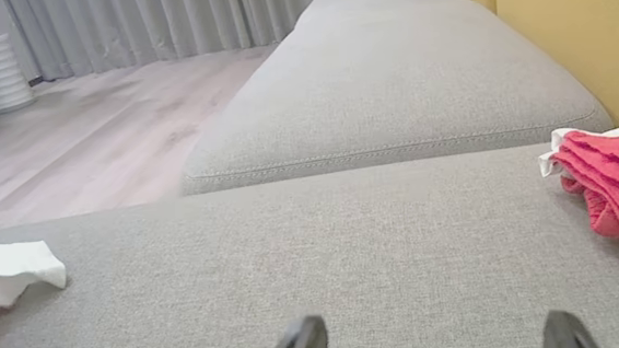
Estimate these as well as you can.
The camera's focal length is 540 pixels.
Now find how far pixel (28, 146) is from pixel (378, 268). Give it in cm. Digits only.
254.6
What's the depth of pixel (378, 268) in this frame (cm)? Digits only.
30.4
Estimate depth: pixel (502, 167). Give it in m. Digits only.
0.412
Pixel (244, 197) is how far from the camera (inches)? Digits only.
18.5
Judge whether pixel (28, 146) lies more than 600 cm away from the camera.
No.
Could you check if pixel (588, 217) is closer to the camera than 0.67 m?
Yes.
